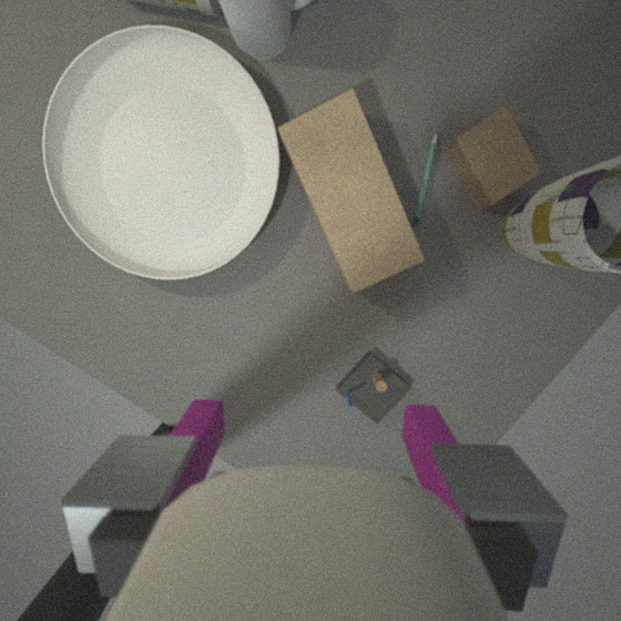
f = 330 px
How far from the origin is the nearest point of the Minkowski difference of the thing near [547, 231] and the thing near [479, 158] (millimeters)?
14 mm
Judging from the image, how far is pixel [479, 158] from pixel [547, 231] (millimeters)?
118 mm
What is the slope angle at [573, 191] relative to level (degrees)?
89 deg
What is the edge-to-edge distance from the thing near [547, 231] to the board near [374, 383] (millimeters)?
202 mm
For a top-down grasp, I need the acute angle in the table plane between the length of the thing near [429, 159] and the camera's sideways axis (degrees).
79 deg
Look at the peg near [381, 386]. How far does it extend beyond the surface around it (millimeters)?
31 mm
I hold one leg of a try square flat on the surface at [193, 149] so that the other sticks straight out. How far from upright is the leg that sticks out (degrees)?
0 deg
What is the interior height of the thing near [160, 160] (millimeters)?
31 mm
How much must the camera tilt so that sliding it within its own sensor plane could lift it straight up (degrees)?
80 deg
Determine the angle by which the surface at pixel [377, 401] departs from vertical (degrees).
90 deg
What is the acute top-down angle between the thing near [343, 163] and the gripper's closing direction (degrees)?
64 deg
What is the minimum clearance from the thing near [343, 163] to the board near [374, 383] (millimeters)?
87 mm
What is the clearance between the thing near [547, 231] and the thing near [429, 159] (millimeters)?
97 mm
